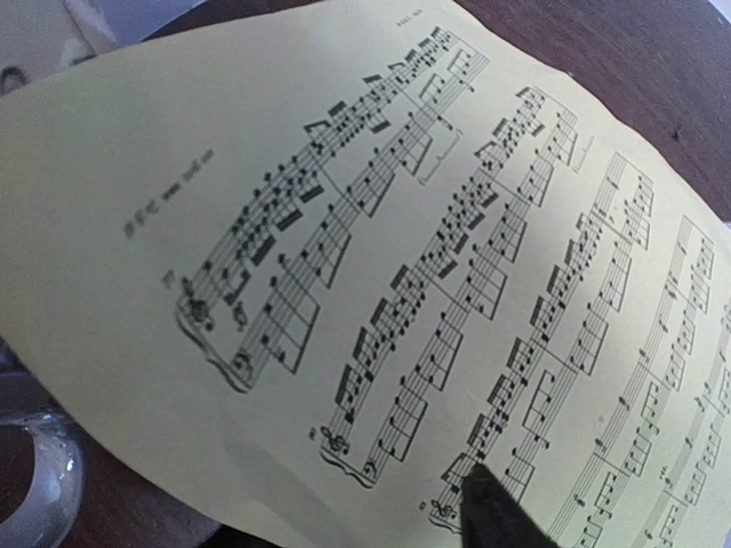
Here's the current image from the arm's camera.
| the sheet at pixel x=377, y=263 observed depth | 5 in. |
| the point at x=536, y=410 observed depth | 5 in. |
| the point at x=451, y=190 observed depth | 5 in. |
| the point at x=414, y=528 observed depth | 4 in. |
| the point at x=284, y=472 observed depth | 4 in. |
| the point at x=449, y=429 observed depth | 4 in. |
